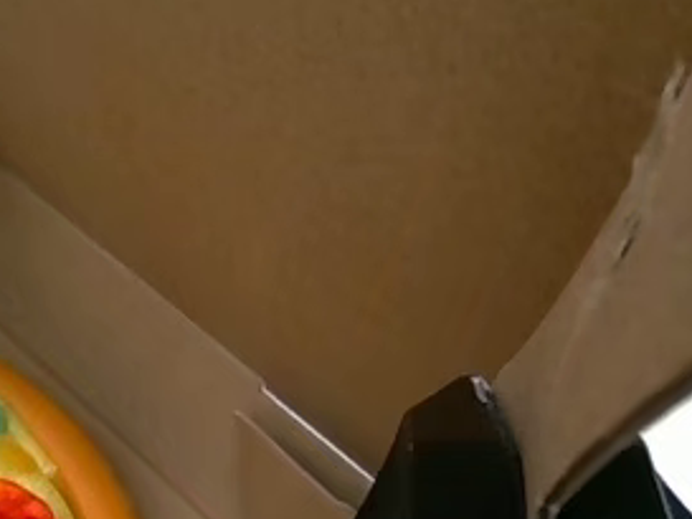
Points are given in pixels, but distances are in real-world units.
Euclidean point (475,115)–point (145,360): 14.5 cm
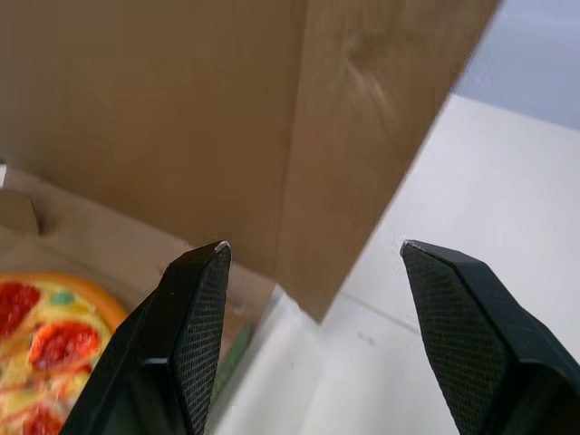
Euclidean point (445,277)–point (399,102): 4.3 cm
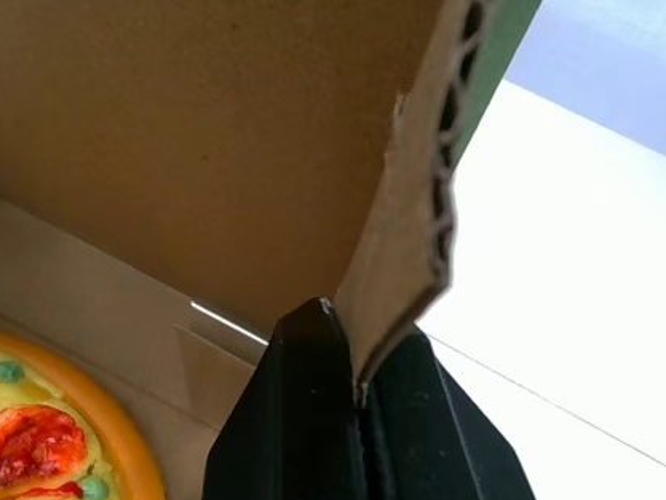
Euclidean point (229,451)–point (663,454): 30.0 cm
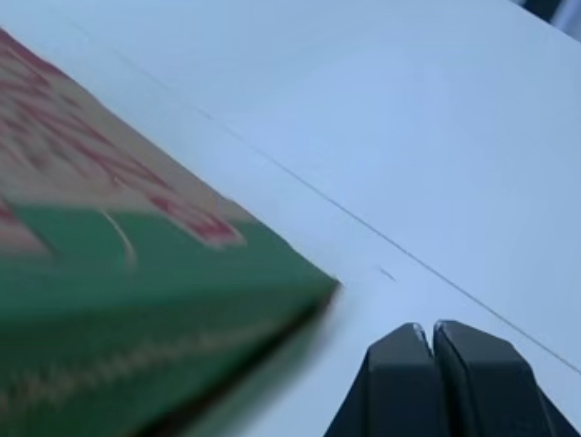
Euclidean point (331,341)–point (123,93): 20.1 cm
